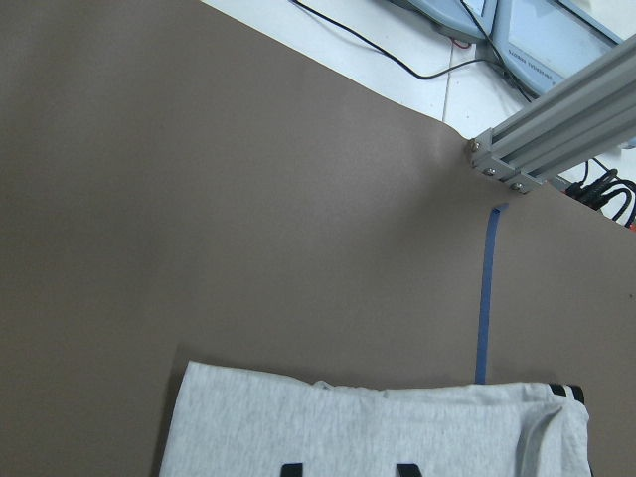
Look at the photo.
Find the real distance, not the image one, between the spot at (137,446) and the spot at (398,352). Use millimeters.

about 178mm

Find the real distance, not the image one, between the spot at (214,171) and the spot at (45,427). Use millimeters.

about 175mm

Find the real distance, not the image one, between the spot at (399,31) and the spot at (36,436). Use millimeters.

about 576mm

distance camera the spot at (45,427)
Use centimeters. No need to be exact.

about 23cm

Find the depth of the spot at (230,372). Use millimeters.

about 271mm

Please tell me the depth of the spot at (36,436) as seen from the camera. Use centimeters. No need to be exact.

about 23cm

